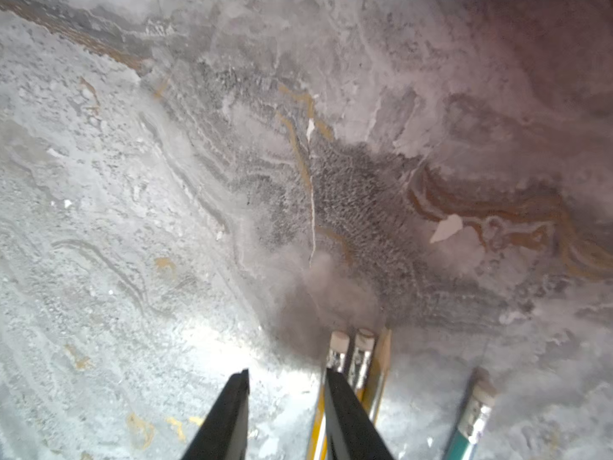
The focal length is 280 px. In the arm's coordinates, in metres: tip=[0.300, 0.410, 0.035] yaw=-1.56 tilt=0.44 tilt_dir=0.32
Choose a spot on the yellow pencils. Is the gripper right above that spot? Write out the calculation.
Yellow pencils: at (361, 362)
Spot straight below the gripper: (299, 354)
Offset right in the picture ≈ 0.026 m
Offset up in the picture ≈ -0.001 m
Picture right, in the arm's axes = (cos(yaw), sin(yaw)) = (cos(-1.56), sin(-1.56)) = (0.011, -1.000)
Picture up, in the arm's axes = (-sin(yaw), cos(yaw)) = (1.000, 0.011)
Move = offset right · picture right + offset up · picture up = 0.026 · (0.011, -1.000) + (-0.001) · (1.000, 0.011) = (-0.001, -0.026) m
Goal = tip + move = (0.300, 0.410) + (-0.001, -0.026) = (0.299, 0.384) m
Distance to move = √((-0.001)² + (-0.026)²) = 0.026 m
Lined up (within 0.02 m)? 0.026 ≥ 0.02, so no
